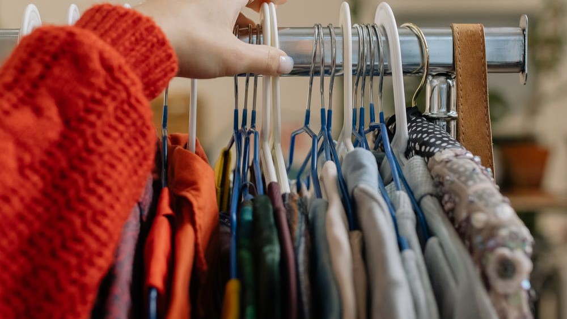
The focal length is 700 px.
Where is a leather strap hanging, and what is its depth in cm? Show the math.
Pixel: (472, 91)
Opposite edges: (465, 24), (485, 166)
Apparent size = √((485 − 465)² + (166 − 24)²) = 143 px
Physical size ≈ 13.9 cm
Distance = focal length × physical size ÷ apparent size = 700 × 13.9 ÷ 143 = 68.0 cm
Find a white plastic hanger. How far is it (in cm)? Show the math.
Pixel: (193, 118)
Opposite edges: (191, 151), (194, 79)
Apparent size = √((194 − 191)² + (151 − 79)²) = 72 px
Physical size ≈ 7.1 cm
Distance = focal length × physical size ÷ apparent size = 700 × 7.1 ÷ 72 = 69.0 cm
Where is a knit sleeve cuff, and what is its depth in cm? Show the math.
Pixel: (134, 43)
Opposite edges: (93, 6), (170, 77)
Apparent size = √((170 − 93)² + (77 − 6)²) = 105 px
Physical size ≈ 7.9 cm
Distance = focal length × physical size ÷ apparent size = 700 × 7.9 ÷ 105 = 52.7 cm
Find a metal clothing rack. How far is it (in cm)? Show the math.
Pixel: (440, 60)
Opposite edges: (241, 39), (527, 64)
Apparent size = √((527 − 241)² + (64 − 39)²) = 287 px
Physical size ≈ 27.9 cm
Distance = focal length × physical size ÷ apparent size = 700 × 27.9 ÷ 287 = 68.0 cm
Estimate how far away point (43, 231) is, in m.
0.478
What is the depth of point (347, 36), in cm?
65.9
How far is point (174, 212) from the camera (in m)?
0.599
